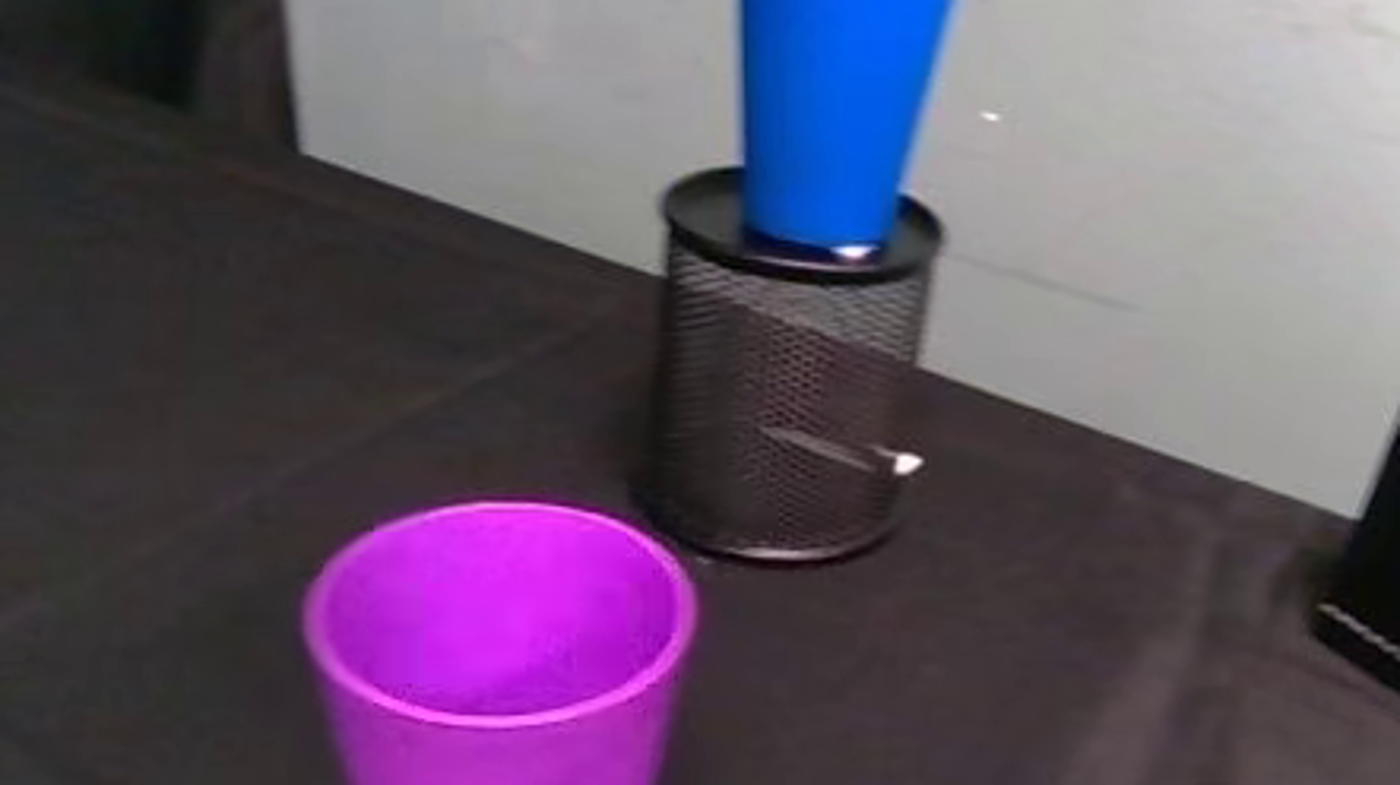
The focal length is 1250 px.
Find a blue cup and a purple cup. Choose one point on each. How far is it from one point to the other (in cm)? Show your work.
Blue cup: at (840, 1), depth: about 31.3 cm
Purple cup: at (495, 644), depth: about 24.8 cm
Offset across the image: about 16.6 cm
Depth offset = 31.3 - 24.8 = 6.5 cm
Straight-line distance = sqrt(offset across the image^2 + depth offset^2) = sqrt(16.6^2 + 6.5^2) = 17.8 cm
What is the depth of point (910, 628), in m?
0.361
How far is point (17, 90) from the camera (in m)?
0.678
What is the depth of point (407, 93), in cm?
98.5
